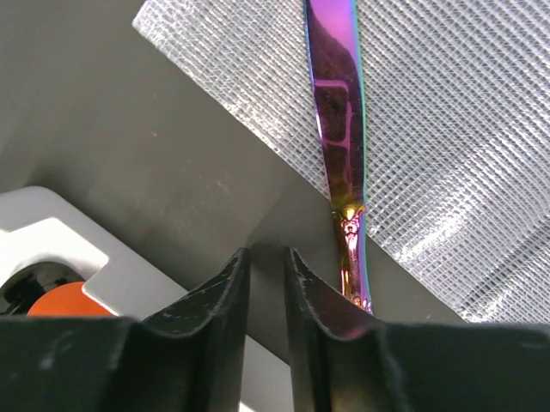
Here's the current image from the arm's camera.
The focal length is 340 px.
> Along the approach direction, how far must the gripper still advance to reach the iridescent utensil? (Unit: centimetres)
4.9 cm.
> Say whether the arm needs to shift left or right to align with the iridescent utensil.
Right.
